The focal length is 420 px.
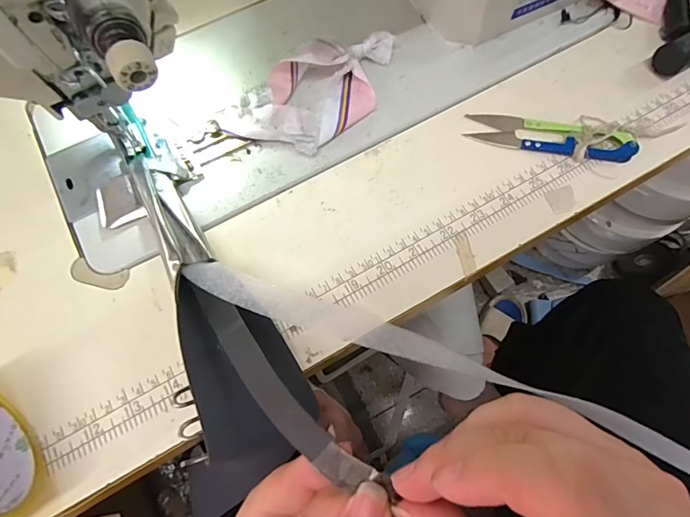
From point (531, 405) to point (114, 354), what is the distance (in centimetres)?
24.5

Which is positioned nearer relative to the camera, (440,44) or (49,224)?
(49,224)

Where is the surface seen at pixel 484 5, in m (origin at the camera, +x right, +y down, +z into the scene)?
(0.105, -0.190, 0.311)

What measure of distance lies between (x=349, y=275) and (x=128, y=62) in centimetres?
17.2

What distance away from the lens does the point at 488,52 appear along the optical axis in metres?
0.347

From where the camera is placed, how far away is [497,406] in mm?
176

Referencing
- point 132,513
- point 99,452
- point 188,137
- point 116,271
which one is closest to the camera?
point 99,452

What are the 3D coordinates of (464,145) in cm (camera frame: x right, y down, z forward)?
(9.1, -8.5, 31.5)

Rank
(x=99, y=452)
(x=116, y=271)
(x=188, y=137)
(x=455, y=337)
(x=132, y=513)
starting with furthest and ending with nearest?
1. (x=132, y=513)
2. (x=455, y=337)
3. (x=188, y=137)
4. (x=116, y=271)
5. (x=99, y=452)

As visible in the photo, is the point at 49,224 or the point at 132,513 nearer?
the point at 49,224

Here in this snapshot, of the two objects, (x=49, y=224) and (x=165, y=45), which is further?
(x=49, y=224)

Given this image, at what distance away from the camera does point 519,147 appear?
312 millimetres

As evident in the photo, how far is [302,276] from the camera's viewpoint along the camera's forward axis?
284mm

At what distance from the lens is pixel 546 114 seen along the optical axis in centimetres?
32.0

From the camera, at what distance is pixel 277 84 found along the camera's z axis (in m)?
0.319

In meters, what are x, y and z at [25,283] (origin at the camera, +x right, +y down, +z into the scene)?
(-0.222, 0.017, 0.288)

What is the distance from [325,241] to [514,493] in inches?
7.77

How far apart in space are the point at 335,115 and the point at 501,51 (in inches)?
6.09

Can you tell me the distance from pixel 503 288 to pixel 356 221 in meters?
0.747

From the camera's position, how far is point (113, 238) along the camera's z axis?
296mm

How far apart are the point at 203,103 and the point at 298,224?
0.132 metres

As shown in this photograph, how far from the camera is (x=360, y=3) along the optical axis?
0.370m

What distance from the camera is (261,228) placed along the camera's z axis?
0.296 meters
